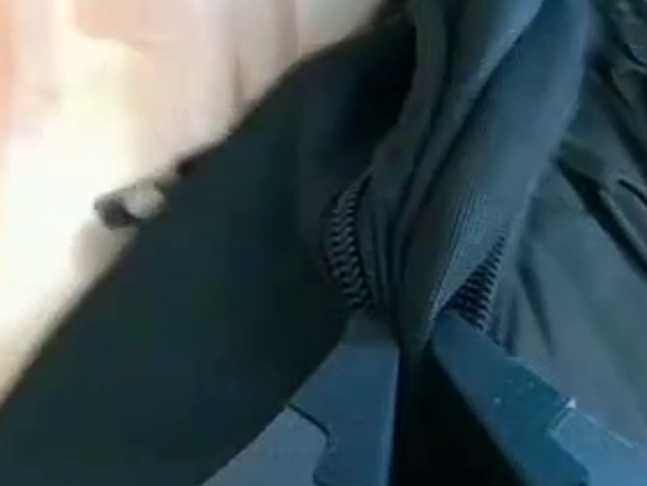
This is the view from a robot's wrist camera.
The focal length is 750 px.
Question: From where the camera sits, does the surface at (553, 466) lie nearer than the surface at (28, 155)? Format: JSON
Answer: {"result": true}

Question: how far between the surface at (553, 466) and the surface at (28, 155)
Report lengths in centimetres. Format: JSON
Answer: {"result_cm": 20.5}

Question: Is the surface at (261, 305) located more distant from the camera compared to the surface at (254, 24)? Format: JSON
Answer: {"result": false}

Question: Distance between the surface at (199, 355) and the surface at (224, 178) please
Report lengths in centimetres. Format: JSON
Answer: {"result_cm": 5.6}

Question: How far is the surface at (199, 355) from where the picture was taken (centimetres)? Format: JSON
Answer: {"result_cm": 20.1}

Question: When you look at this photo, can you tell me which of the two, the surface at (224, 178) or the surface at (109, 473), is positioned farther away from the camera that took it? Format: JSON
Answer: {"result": "surface at (224, 178)"}

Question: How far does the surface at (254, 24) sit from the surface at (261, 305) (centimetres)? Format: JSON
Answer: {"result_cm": 12.8}

